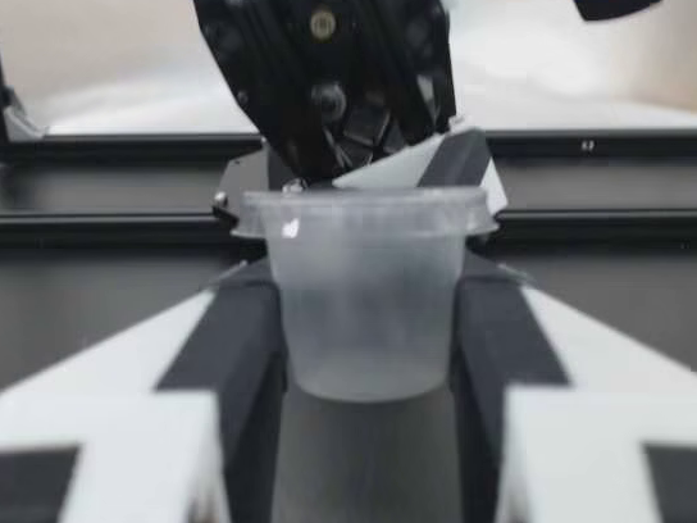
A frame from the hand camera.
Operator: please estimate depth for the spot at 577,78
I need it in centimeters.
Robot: 91.5 cm
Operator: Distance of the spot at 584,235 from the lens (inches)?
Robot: 22.7 in
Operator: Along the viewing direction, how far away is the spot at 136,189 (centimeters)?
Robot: 64.1 cm
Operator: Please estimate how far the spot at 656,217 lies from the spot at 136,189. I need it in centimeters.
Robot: 39.2 cm
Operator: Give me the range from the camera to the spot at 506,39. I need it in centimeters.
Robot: 91.0 cm
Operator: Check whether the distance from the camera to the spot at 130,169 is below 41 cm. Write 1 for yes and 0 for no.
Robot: 0
